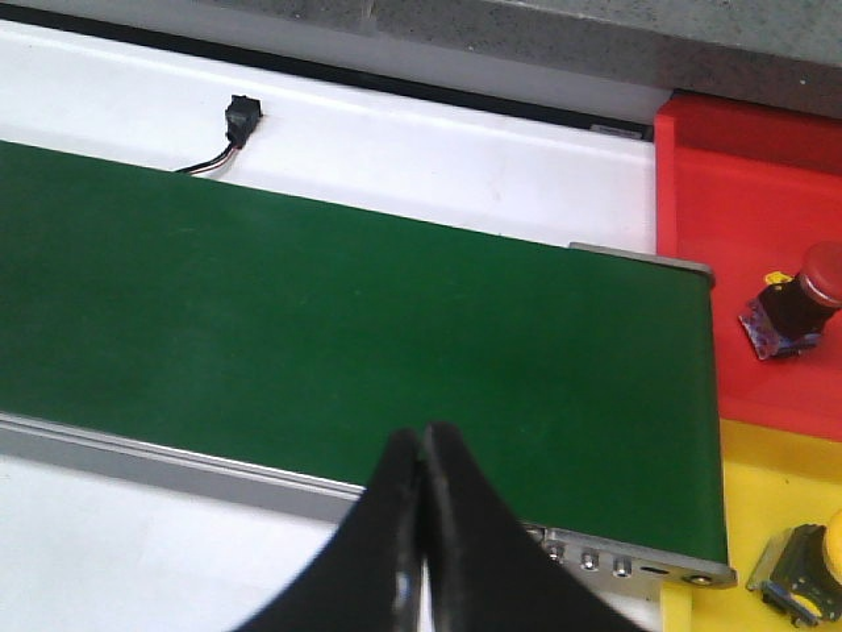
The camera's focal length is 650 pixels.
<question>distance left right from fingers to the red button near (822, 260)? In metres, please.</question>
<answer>0.209 m right</answer>
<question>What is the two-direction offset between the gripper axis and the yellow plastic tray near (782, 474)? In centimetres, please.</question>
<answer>19.6 cm right, 14.4 cm down</answer>
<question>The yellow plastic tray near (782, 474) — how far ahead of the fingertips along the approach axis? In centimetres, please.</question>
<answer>20.6 cm</answer>
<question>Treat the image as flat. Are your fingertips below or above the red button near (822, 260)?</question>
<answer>below</answer>
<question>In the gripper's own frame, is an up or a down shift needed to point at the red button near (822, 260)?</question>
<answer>down</answer>
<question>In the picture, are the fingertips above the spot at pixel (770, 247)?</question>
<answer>no</answer>
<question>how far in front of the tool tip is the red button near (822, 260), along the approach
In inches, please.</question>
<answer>9.2 in</answer>
